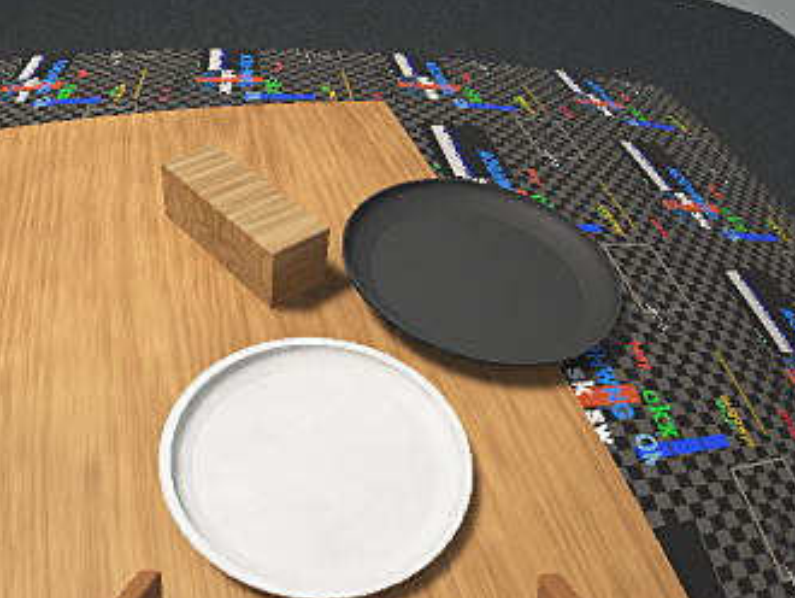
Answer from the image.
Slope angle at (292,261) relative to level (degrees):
89 deg
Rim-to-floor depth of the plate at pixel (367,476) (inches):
0.4 in
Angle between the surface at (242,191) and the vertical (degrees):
90 deg
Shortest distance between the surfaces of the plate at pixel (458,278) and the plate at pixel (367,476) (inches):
0.6 in
